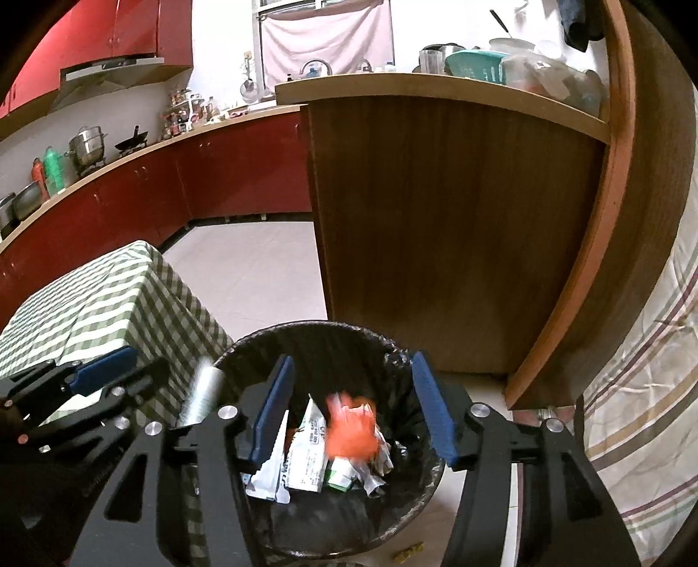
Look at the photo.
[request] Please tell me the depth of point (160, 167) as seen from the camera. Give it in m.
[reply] 1.35 m
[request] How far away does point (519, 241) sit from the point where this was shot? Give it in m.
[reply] 0.43 m
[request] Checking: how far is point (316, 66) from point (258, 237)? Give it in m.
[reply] 1.39 m
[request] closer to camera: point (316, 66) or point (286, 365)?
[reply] Point (286, 365)
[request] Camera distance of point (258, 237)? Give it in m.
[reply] 1.60 m
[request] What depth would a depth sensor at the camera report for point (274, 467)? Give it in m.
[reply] 0.20 m
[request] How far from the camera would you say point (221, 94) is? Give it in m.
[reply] 1.54 m
